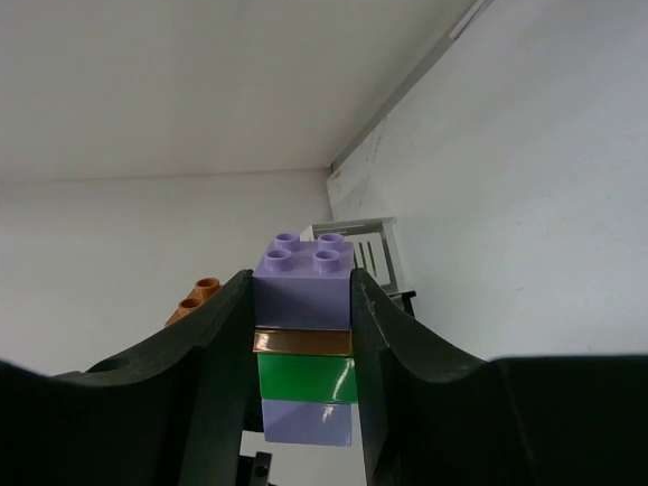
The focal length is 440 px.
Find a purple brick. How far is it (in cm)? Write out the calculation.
Pixel: (309, 423)
Edge pixels: (263, 420), (350, 425)
Span in pixels = √((350 - 263)² + (425 - 420)²) = 87 px
True span ≈ 3.1 cm
Depth = focal length · true span / span in pixels = 440 · 3.1 / 87 = 15.7 cm
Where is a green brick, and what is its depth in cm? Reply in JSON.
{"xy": [303, 379], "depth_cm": 15.0}
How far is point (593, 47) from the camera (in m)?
0.340
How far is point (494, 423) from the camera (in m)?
0.036
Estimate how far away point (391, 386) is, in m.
0.066
